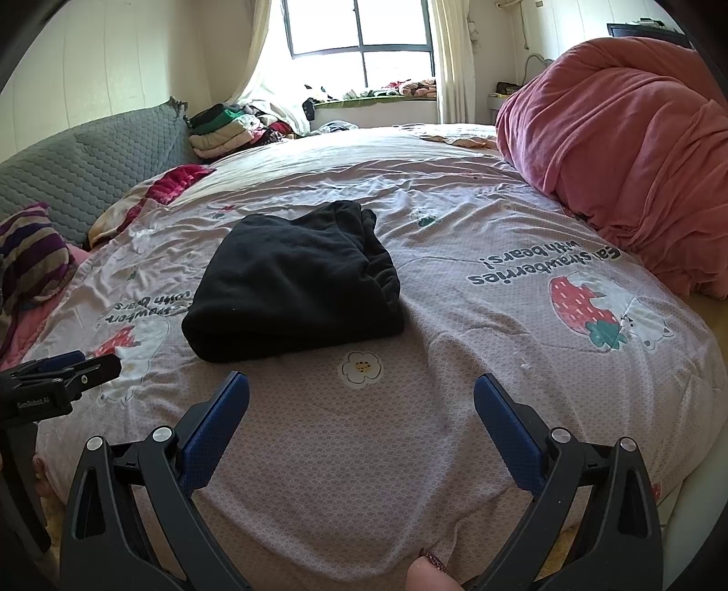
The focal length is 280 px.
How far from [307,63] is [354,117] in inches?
42.07

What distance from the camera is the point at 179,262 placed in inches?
17.04

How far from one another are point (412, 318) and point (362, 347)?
0.047m

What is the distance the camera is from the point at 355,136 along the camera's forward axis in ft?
4.173

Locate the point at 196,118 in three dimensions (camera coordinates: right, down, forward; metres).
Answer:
(-1.228, -1.341, 1.485)

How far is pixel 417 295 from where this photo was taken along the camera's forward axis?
0.875 feet

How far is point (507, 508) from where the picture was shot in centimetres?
11.6

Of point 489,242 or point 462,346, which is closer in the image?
point 462,346

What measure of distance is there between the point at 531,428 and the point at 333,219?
1.015ft

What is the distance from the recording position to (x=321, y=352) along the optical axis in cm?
22.7

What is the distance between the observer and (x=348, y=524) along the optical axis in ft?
0.400

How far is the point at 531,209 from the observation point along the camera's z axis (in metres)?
0.400

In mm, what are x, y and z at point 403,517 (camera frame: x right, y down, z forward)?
(24, 125, 122)

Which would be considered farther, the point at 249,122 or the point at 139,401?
the point at 249,122

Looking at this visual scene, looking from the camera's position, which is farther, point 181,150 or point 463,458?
point 181,150

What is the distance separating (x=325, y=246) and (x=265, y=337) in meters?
0.106

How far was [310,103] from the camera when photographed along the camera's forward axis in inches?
89.47
